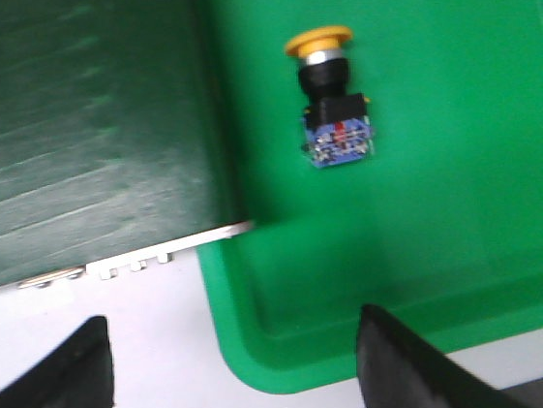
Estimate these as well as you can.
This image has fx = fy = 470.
the dark green belt at column 60, row 132 left/right of gripper = left
fingers-to-dark green belt at column 60, row 132 vertical offset, tool frame (m; count up as positive) = 0.030
the button at column 330, row 98 left or right of hand = right
the bright green tray at column 427, row 239 side-to-side offset from the gripper axis (m; use signs: + is right) = 0.119
the bright green tray at column 427, row 239 distance from viewpoint (m) = 0.293
